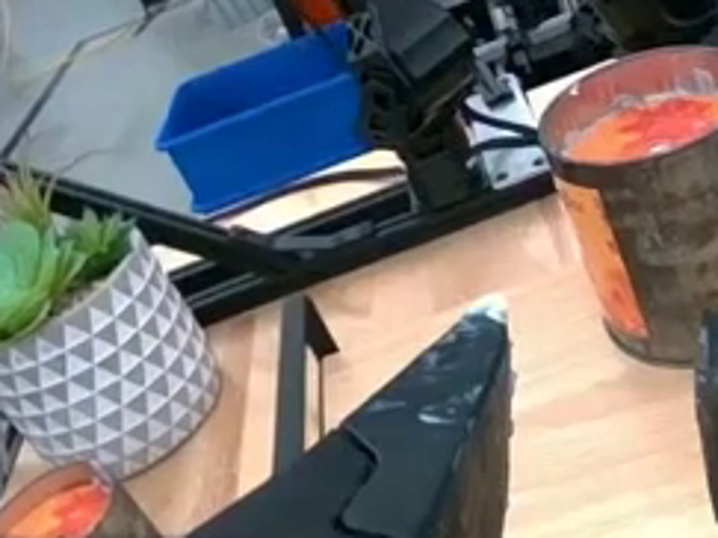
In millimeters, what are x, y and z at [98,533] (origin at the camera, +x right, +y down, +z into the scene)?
(-124, 128, 501)

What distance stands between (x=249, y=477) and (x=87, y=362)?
122mm

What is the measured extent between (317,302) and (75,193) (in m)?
0.190

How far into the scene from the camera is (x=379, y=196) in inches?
31.07

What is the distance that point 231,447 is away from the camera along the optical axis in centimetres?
65.2

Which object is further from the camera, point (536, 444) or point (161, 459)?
point (161, 459)

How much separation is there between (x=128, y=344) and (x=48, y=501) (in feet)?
0.380

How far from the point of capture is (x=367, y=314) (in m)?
0.704

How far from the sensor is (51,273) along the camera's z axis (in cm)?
61.7

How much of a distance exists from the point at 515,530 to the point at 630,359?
0.079 meters

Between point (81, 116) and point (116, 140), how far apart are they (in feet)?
1.516

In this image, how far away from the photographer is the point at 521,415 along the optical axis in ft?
1.139

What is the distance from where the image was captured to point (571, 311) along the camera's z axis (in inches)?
15.01

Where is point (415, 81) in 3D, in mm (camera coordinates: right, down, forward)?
(41, -132, 663)

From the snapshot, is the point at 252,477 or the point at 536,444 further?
the point at 252,477

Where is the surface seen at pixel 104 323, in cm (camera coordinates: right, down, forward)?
(-15.2, 3.2, 62.0)

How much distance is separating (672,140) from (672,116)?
0.78 inches

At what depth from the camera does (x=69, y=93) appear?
4202 mm

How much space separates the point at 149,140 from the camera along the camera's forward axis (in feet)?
11.084

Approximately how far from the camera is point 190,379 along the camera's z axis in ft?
2.210
